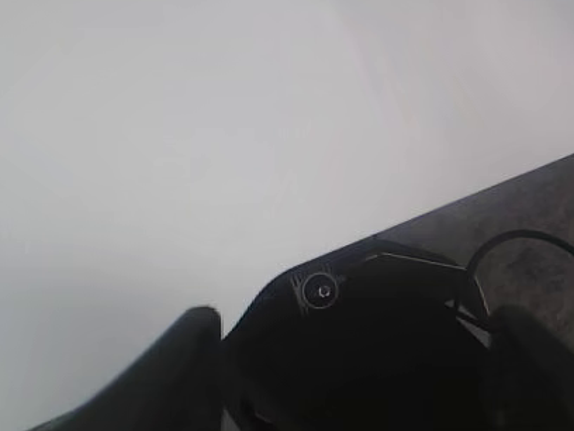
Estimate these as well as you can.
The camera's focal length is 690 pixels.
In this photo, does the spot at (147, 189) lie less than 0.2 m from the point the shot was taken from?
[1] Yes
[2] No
2

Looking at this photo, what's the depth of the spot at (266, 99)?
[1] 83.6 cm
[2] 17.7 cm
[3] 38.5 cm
3

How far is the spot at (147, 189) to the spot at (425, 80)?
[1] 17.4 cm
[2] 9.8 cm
1

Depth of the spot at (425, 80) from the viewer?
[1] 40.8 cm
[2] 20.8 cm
1

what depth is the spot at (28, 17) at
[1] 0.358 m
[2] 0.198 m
1

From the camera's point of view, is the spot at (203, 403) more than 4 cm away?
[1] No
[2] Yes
2

